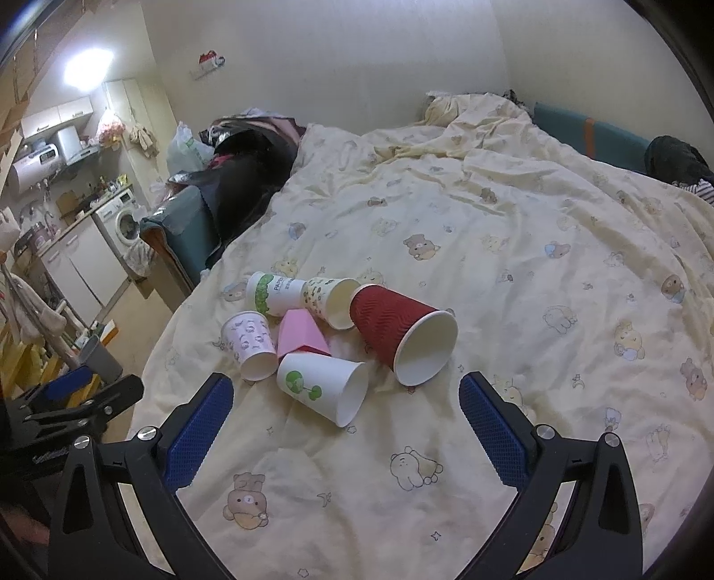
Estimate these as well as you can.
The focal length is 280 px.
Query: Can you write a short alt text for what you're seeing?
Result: Several paper cups lie on a cream sheet printed with cartoon animals, with a gripper in the foreground and a kitchen area in the background.
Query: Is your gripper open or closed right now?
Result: My gripper is open, with its two fingers spread wide apart.
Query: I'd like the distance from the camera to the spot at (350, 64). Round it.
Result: 109 cm.
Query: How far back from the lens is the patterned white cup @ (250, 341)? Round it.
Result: 32 cm.
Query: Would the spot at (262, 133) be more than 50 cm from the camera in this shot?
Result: Yes.
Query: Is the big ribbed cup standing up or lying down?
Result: Lying on its side
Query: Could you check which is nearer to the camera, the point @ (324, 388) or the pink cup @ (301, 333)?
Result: The point @ (324, 388).
